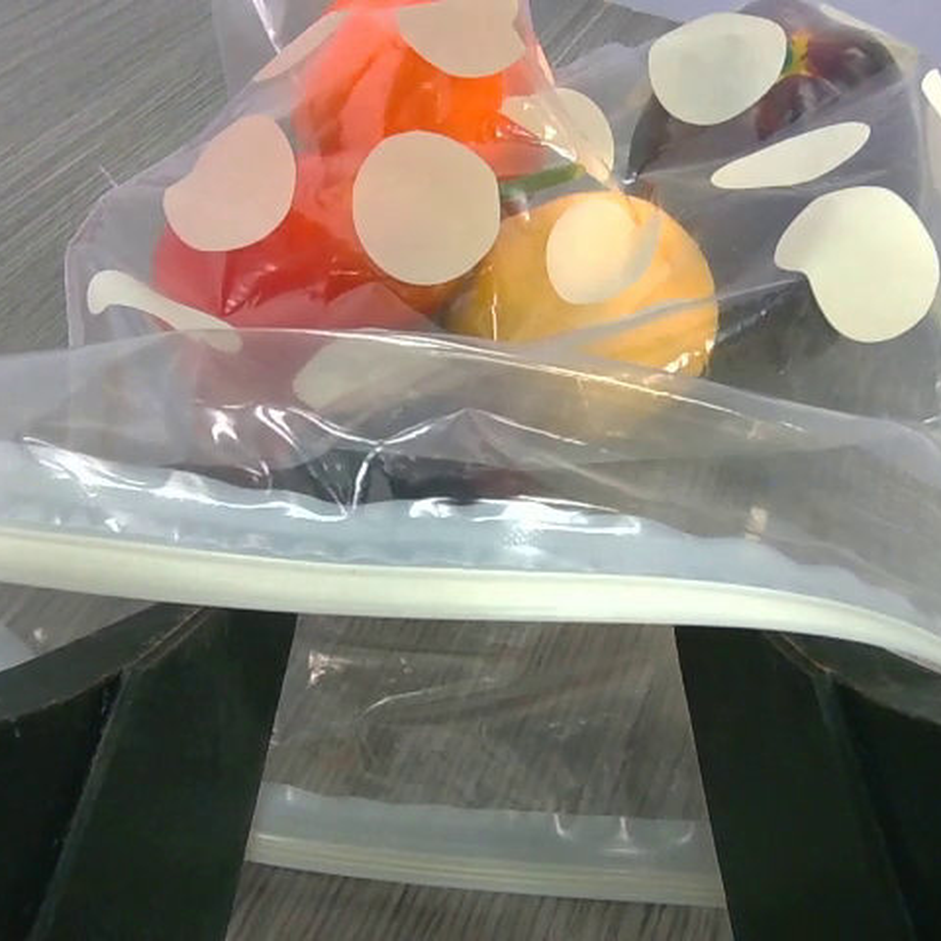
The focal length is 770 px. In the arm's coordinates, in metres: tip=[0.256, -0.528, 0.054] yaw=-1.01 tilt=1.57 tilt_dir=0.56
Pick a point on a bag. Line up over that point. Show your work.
Bag: at (671, 332)
Where the gripper would land: (476, 637)
Gap right in the image ≈ 0.031 m
Gap up in the image ≈ 0.025 m
Image right, in the arm's axes = (cos(yaw), sin(yaw)) = (cos(-1.01), sin(-1.01)) = (0.532, -0.847)
Image up, in the arm's axes = (-sin(yaw), cos(yaw)) = (0.847, 0.532)
Move = gap right * image right + gap up * image up = 0.031 * (0.532, -0.847) + 0.025 * (0.847, 0.532) = (0.038, -0.013) m
Target = tip + move = (0.256, -0.528) + (0.038, -0.013) = (0.294, -0.541) m
Length of the move = sqrt(0.038^2 + (-0.013)^2) = 0.040 m
Lined up already (within 0.02 m)? 0.040 >= 0.02, so no
